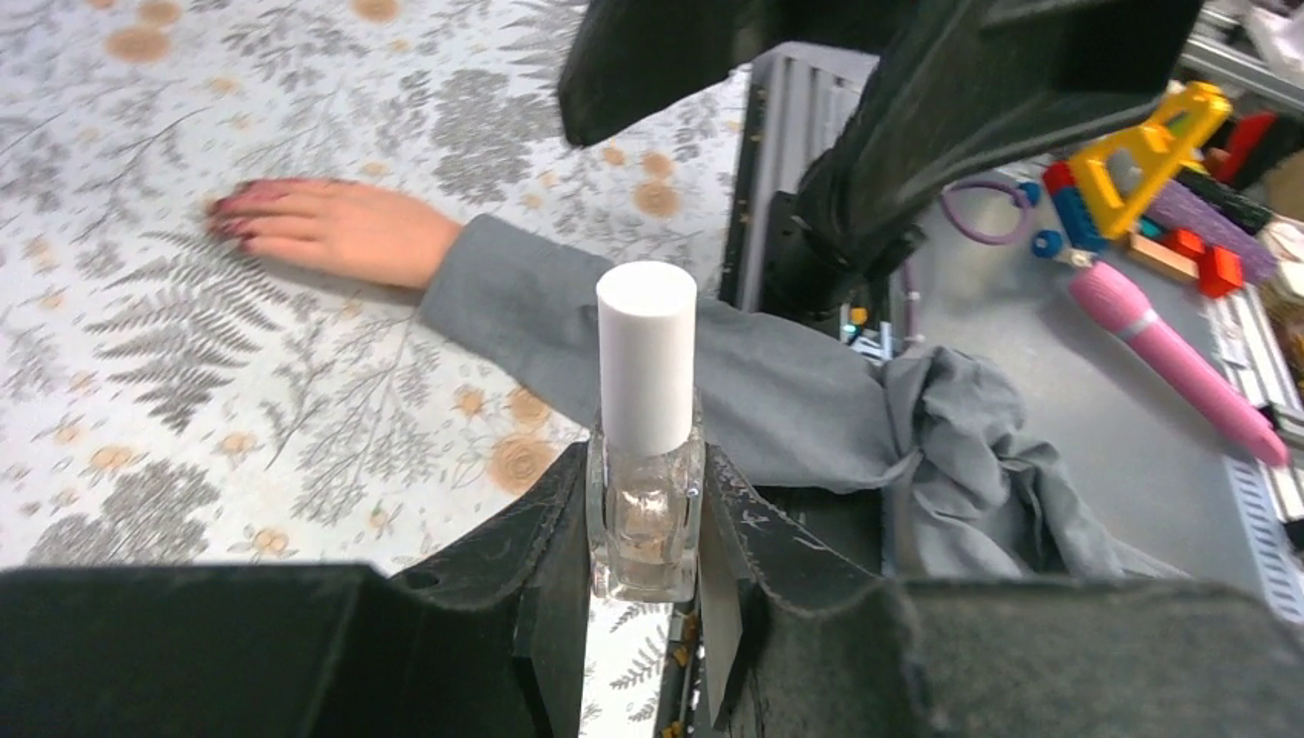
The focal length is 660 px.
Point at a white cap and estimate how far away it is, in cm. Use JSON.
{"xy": [645, 288], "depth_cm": 10.1}
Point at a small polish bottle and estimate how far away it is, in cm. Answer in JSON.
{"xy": [645, 442], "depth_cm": 11.2}
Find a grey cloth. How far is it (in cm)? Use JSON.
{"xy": [831, 423], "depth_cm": 42.6}
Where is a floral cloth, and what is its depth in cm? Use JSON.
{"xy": [246, 422], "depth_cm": 38.0}
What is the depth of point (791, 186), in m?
0.607
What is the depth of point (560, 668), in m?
0.088
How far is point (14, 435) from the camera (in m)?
0.345
